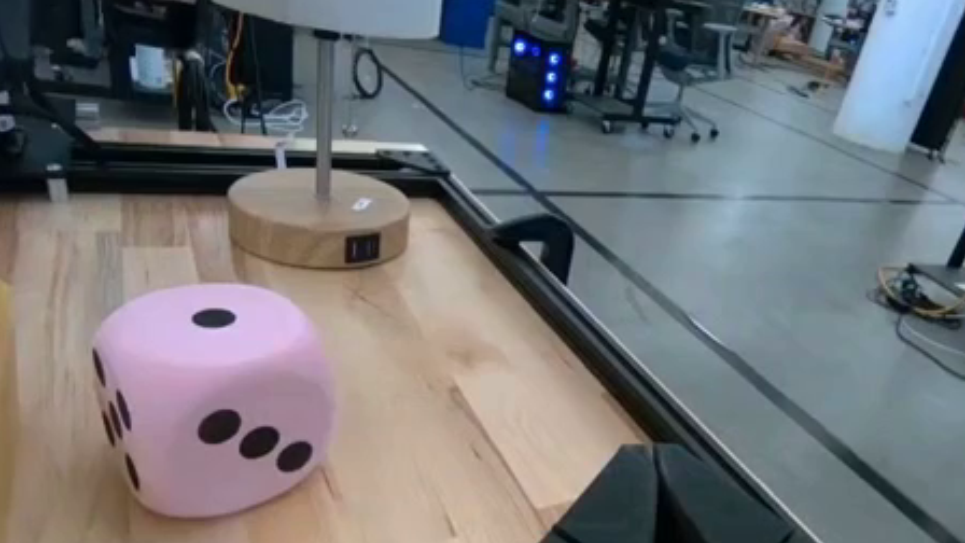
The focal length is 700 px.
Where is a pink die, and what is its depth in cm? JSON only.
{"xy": [212, 369], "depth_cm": 27.4}
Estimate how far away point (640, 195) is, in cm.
374.7
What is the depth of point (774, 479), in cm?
188.7
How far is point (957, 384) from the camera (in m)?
2.580
